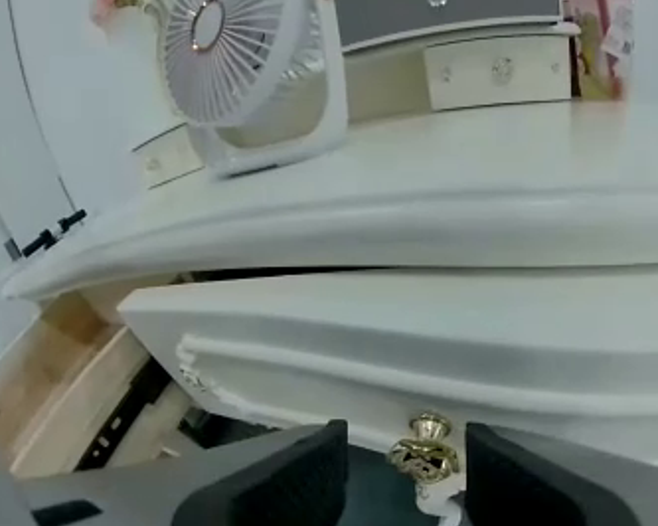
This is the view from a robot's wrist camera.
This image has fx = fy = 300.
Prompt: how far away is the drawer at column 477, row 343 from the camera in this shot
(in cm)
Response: 8.4

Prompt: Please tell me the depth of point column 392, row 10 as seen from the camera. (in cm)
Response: 24.8

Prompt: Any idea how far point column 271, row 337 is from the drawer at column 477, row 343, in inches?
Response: 3.5

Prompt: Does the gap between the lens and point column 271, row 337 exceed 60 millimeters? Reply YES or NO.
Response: YES

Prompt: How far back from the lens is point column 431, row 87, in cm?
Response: 31.9

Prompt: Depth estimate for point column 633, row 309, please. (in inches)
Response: 2.5

